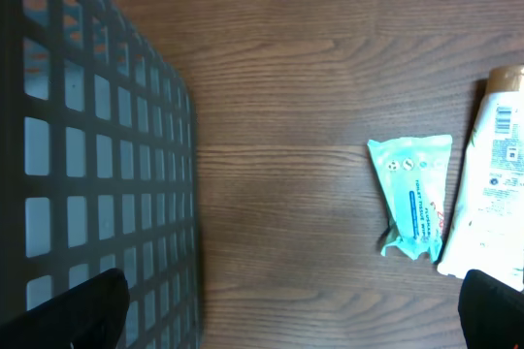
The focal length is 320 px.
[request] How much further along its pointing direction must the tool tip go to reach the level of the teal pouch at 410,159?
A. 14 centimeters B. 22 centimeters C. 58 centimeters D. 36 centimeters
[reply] B.
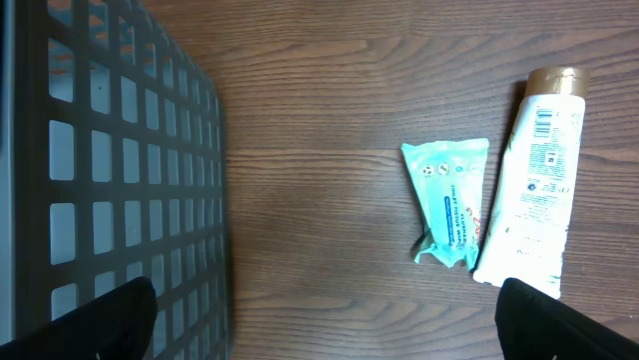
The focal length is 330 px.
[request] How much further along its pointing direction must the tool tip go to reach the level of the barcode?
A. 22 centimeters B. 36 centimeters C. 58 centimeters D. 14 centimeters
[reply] A.
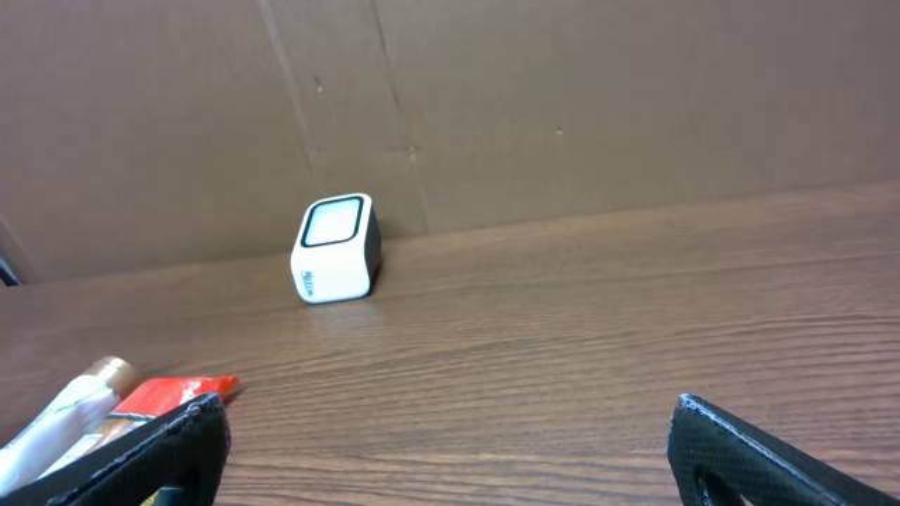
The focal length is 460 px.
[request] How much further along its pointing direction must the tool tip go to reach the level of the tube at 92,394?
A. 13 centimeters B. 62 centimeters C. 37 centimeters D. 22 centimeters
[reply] D.
